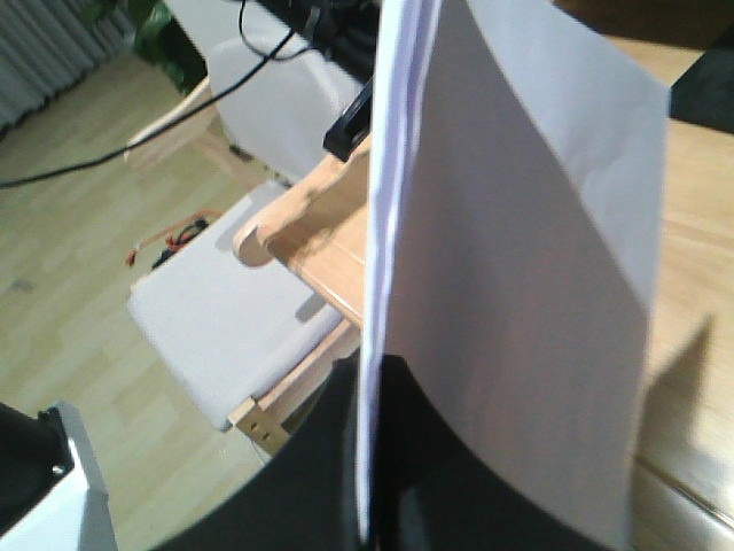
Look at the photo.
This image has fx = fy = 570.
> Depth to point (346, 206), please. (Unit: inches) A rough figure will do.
23 in.
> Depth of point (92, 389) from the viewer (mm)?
2013 mm.
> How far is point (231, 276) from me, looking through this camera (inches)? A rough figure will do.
46 in.
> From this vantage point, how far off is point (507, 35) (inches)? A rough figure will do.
7 in.
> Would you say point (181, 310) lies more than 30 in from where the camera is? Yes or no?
Yes.
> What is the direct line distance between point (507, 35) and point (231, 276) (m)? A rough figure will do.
1.05 m.
